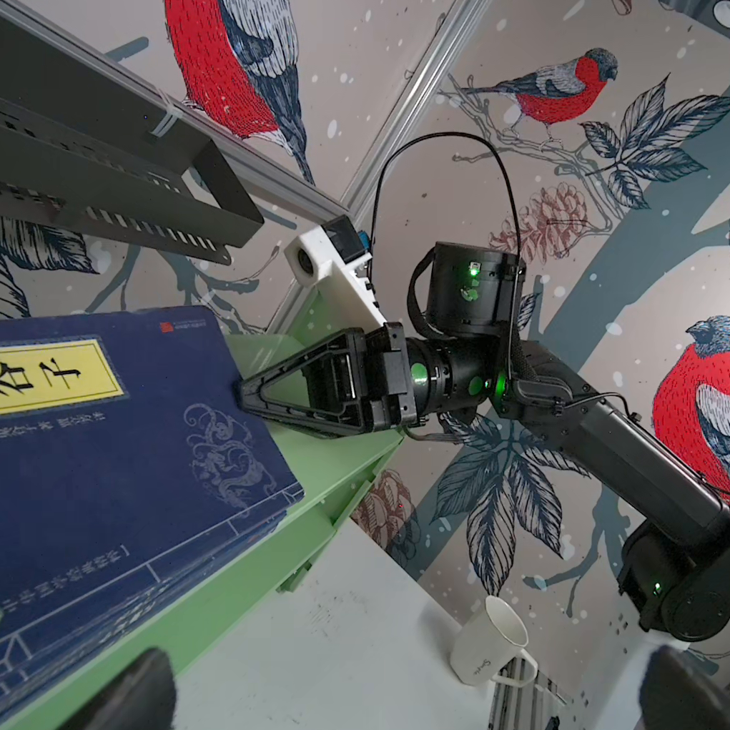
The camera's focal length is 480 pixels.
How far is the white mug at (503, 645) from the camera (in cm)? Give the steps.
Actual size ~ 11.6 cm
Edge pixels: (473, 685), (522, 623)
Size in the image = sqrt((522 - 473)**2 + (685 - 623)**2) = 79 px
Distance = focal length * actual size / size in the image = 480 * 11.6 / 79 = 70.5 cm
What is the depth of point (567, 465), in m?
0.834
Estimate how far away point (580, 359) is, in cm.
80.4
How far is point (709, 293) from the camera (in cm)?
73.4
